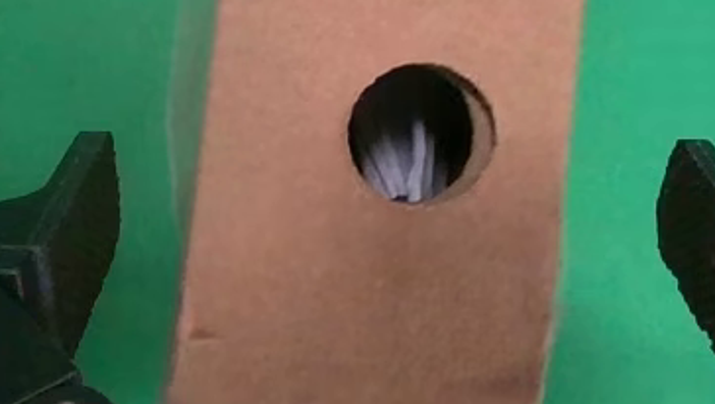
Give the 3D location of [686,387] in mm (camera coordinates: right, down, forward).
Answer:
(134, 75, 361)

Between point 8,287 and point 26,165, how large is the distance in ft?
0.866

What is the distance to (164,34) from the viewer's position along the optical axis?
13.84 inches

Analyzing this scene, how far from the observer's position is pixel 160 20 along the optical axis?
35.1cm

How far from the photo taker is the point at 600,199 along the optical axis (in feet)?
1.165

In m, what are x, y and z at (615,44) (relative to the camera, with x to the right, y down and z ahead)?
(0.106, -0.065, 0.351)

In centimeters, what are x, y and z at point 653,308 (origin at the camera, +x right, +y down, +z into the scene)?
(12.1, 4.3, 35.8)

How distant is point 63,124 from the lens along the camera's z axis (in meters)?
0.353

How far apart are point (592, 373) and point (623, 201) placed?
0.072 metres

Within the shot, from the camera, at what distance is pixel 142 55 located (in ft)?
1.155

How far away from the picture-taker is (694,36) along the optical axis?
35.0cm

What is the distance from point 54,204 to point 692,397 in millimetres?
310

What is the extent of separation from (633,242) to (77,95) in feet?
0.780

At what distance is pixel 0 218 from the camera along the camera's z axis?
0.392 ft

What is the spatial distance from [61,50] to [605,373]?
0.262 metres

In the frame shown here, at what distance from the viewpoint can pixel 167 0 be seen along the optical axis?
35.0cm

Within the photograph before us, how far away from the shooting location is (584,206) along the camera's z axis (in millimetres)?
356
